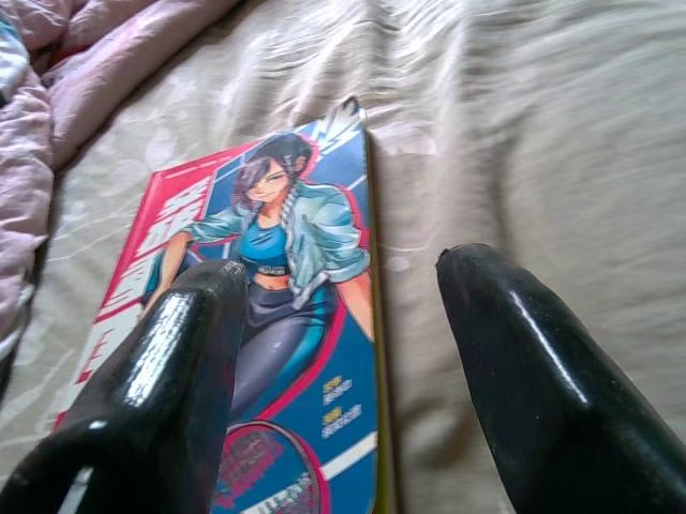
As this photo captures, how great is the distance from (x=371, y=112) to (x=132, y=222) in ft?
0.550

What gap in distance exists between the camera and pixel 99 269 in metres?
0.259

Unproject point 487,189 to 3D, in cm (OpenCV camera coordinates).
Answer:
(6.5, -2.8, 18.7)

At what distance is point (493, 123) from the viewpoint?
0.689 feet

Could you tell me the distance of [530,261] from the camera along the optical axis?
159mm

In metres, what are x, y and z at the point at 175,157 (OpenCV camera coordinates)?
(-0.118, -0.069, 0.306)

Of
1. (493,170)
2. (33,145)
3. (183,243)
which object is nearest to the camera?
(493,170)

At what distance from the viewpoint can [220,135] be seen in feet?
0.989

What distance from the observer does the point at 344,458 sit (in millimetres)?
134

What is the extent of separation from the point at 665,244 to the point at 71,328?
280 mm

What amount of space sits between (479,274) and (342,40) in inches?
11.28

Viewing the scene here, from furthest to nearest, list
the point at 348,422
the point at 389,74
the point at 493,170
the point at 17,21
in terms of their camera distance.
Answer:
1. the point at 17,21
2. the point at 389,74
3. the point at 493,170
4. the point at 348,422

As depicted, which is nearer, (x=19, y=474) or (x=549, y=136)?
(x=19, y=474)

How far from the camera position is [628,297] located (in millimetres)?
139

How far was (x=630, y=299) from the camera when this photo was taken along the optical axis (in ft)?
0.454

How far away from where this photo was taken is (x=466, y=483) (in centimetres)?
12.9

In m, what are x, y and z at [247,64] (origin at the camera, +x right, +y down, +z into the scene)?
(-0.076, -0.156, 0.352)

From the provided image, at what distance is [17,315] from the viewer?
24.8 cm

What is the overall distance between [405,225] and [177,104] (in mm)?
255

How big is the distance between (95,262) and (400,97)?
0.692ft

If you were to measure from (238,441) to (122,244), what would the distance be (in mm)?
168

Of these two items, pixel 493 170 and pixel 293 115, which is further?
pixel 293 115

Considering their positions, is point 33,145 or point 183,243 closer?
point 183,243
